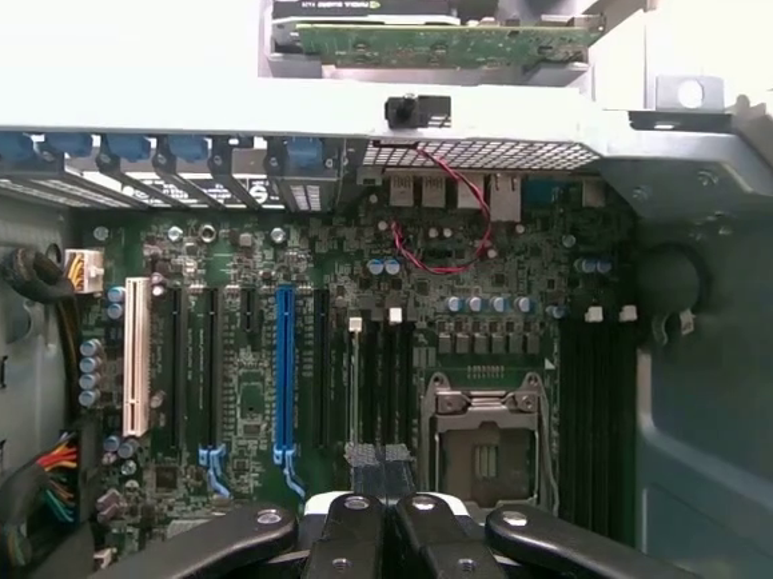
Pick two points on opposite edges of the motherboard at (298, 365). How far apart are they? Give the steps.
Real size ≈ 27.6 cm
Edges: (80, 386), (562, 341)
Size in pixels = √((562 - 80)² + (386 - 341)²) = 484 px
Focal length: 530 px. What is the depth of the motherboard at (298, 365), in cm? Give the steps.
Depth = focal length × real size / size in pixels = 530 × 27.6 / 484 = 30.2 cm
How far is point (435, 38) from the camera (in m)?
0.258
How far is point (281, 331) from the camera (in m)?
0.293
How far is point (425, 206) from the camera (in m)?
0.293
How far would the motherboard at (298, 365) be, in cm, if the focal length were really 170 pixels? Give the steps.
Depth = focal length × real size / size in pixels = 170 × 27.6 / 484 = 9.7 cm
